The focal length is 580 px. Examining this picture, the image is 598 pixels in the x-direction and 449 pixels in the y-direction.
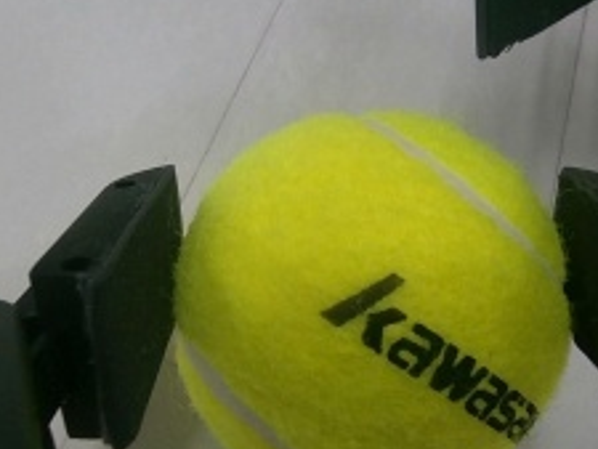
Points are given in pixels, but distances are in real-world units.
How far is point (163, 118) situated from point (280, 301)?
0.281 ft

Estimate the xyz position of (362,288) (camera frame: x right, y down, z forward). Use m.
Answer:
(0.008, 0.008, 0.071)

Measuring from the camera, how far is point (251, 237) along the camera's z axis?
0.077m

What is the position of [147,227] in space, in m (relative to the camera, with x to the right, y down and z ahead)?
(-0.022, 0.001, 0.087)

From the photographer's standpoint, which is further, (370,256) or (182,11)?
(182,11)

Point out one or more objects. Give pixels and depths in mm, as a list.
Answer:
- yellow tennis ball [370,325]: 71 mm

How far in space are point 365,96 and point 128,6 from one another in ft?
0.218

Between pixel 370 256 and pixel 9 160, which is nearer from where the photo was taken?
pixel 370 256

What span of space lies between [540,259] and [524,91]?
4.58 inches

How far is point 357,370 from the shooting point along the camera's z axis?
76mm

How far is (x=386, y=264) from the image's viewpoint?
0.071 metres

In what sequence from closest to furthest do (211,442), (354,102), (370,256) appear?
(370,256) < (211,442) < (354,102)

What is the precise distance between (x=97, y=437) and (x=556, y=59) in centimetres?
17.6

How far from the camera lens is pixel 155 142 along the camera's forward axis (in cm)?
14.1

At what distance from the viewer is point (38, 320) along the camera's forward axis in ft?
0.245

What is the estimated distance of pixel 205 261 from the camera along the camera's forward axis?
0.081m

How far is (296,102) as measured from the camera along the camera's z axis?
0.156m

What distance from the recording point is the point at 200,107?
5.84 inches
